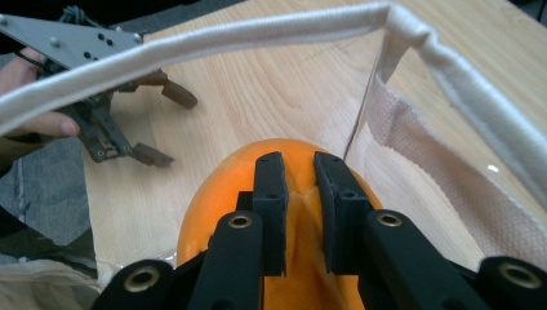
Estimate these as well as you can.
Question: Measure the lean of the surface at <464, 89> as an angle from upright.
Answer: 17 degrees

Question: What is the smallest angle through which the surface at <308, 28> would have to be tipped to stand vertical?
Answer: 13 degrees

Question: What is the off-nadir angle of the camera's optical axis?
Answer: 27 degrees

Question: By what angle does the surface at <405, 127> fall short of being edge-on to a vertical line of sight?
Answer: 15 degrees

